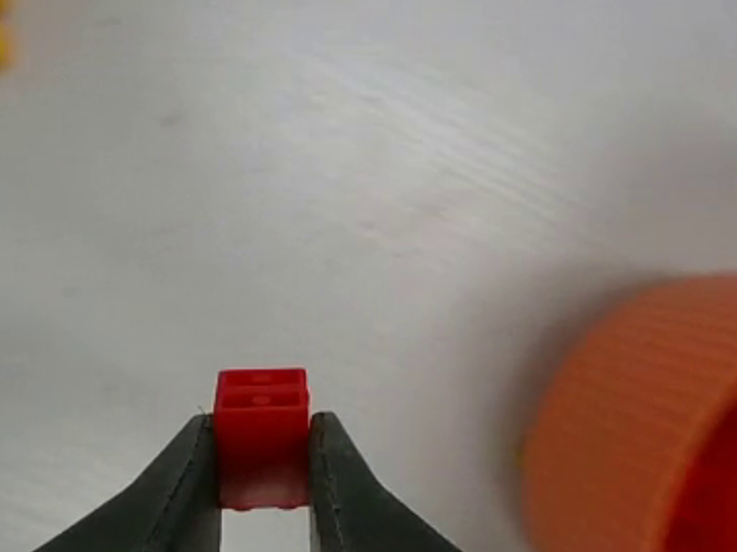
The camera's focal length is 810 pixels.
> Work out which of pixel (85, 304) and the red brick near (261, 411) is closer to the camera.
red brick near (261, 411)
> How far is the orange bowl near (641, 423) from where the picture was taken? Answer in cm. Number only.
22.5
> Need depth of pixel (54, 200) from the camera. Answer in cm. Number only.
24.7
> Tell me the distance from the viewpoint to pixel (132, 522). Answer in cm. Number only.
9.1
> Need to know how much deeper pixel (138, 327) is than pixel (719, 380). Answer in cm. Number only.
4.3
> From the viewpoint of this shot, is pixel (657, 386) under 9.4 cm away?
No.
